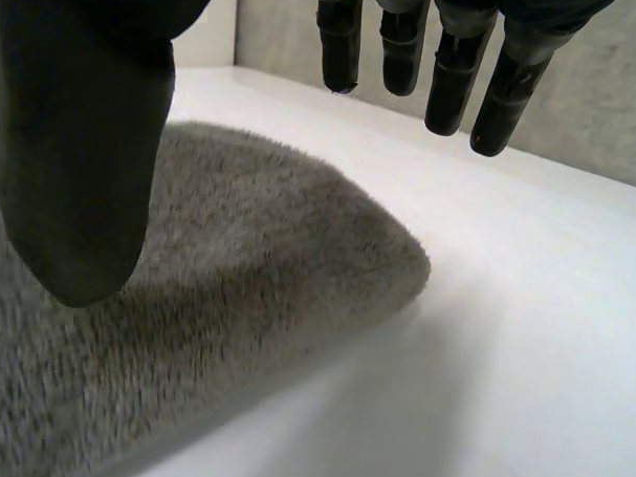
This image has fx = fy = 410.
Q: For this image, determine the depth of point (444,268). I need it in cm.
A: 29.5
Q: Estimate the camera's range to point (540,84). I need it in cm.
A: 57.4
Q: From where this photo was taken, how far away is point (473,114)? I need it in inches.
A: 25.3
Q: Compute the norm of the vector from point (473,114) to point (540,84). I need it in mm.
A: 101
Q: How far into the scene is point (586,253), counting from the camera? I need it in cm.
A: 35.5
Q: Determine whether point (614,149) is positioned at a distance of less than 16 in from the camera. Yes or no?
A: no
